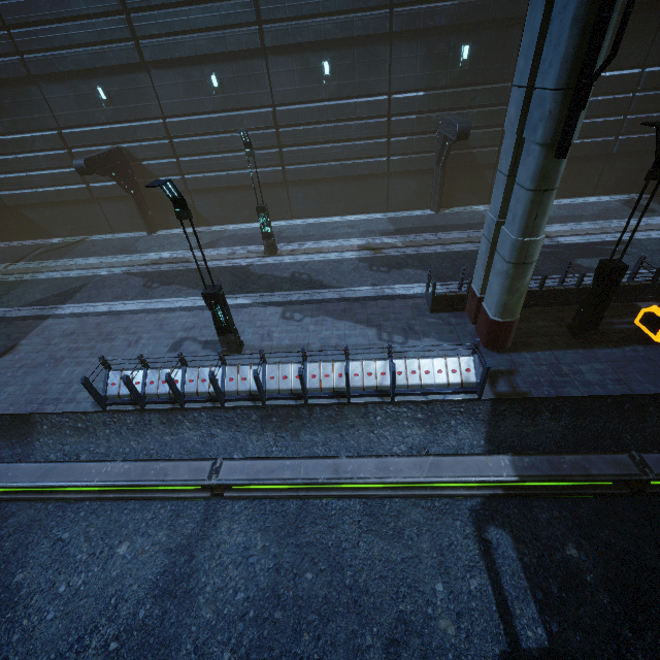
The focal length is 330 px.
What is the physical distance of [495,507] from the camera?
7730 mm

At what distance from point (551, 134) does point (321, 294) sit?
889 centimetres

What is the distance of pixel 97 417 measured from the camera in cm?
983

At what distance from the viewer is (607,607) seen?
20.4 feet

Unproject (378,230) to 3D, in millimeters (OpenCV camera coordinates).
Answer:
(2725, -5536, 18359)

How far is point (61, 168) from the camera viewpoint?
1953 cm

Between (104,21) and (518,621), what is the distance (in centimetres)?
2582

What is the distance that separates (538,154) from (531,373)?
5676mm

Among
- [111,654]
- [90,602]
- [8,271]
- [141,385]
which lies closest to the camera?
[111,654]

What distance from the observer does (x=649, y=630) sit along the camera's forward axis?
19.4 feet

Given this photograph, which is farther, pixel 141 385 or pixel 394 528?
pixel 141 385

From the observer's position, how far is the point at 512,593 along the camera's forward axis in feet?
21.3

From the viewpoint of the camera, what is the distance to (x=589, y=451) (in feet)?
25.8

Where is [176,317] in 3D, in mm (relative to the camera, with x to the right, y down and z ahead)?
(-6178, -520, 13312)

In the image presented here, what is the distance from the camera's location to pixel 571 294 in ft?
37.3

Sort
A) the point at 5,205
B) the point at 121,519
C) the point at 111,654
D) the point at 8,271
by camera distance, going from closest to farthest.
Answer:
the point at 111,654
the point at 121,519
the point at 8,271
the point at 5,205

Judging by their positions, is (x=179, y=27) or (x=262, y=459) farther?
(x=179, y=27)

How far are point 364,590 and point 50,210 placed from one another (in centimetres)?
2690

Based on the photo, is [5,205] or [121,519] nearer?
[121,519]

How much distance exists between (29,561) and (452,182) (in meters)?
23.1

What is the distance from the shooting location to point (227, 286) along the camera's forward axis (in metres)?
14.9

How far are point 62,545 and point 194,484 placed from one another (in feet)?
11.2

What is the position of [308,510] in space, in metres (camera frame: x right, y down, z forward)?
(-0.52, 4.41, 8.05)
